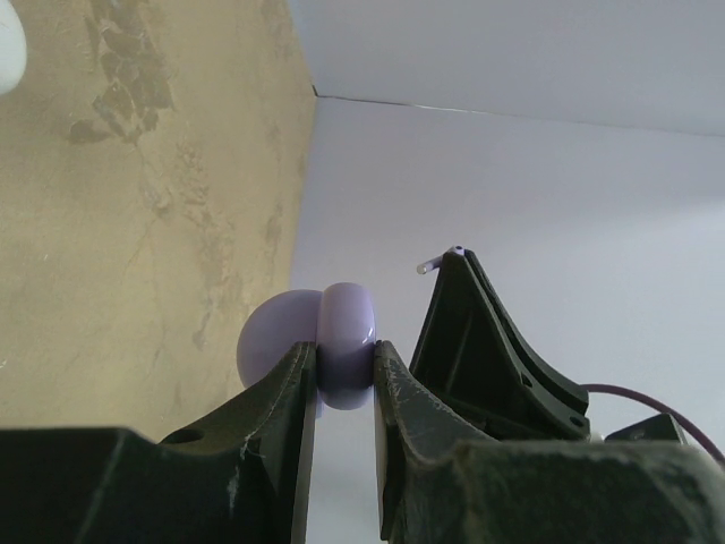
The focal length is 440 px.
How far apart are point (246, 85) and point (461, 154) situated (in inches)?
19.61

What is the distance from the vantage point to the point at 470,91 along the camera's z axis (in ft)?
2.682

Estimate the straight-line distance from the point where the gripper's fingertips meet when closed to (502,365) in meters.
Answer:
0.126

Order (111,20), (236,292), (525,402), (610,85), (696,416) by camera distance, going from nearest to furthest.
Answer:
(525,402) < (111,20) < (236,292) < (610,85) < (696,416)

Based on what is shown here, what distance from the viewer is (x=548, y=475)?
0.031 m

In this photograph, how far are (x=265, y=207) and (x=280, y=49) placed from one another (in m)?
0.217

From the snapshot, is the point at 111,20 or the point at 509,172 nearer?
the point at 111,20

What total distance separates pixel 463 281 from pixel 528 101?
0.711 m

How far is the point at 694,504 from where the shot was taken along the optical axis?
0.030m

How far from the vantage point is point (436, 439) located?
0.071 m

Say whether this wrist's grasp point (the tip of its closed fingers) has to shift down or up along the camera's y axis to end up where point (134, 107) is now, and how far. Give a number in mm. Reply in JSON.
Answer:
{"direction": "up", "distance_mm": 140}

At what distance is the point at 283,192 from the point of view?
2.321 feet

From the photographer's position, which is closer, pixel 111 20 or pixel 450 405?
pixel 450 405

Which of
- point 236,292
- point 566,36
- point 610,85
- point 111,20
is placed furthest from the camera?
point 610,85

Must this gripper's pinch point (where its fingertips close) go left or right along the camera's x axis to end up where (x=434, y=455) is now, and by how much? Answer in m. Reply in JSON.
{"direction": "right", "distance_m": 0.017}

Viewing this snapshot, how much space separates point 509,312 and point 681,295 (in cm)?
33.4

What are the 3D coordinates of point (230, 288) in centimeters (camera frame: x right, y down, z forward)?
(-16.4, 1.5, 52.4)

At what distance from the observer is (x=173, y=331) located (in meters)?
0.396

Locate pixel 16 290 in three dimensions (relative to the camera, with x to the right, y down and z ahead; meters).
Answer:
(-0.179, 0.008, 0.221)

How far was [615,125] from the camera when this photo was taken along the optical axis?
2.867 ft

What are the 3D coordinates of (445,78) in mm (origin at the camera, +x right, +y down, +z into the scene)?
(139, -355, 789)

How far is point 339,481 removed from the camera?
2.612 ft

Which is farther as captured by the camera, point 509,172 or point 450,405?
point 509,172

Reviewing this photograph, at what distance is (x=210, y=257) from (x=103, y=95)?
20.8cm

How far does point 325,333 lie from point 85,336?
21.6 cm

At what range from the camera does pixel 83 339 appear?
27.6 cm

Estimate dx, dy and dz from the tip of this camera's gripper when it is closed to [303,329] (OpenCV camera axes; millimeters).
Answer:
(-16, -5, 12)
